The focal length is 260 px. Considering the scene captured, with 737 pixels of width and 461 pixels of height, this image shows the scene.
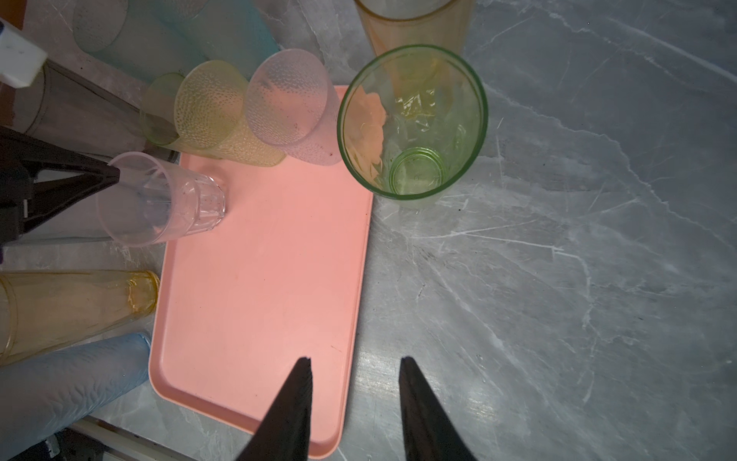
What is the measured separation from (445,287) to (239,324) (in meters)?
0.250

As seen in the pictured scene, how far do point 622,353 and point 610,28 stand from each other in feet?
0.914

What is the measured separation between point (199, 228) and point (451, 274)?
0.949 feet

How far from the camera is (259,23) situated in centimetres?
28.1

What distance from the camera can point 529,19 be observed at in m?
0.263

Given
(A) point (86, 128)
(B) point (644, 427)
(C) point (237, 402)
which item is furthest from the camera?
(C) point (237, 402)

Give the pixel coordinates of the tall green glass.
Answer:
(413, 119)

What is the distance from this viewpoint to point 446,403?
0.846 ft

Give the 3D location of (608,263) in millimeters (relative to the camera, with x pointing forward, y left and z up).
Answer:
(233, -223, -32)

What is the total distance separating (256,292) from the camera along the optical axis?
0.317 meters

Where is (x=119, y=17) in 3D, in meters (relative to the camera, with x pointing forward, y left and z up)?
(0.248, 0.232, 0.186)

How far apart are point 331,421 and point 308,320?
10.3 cm

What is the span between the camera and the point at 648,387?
0.721ft

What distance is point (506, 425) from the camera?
244 millimetres

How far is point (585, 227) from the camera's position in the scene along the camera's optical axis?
239mm

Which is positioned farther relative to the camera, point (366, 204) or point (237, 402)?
point (237, 402)

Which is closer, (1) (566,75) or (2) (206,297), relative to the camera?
(1) (566,75)

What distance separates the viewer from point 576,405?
23.1cm
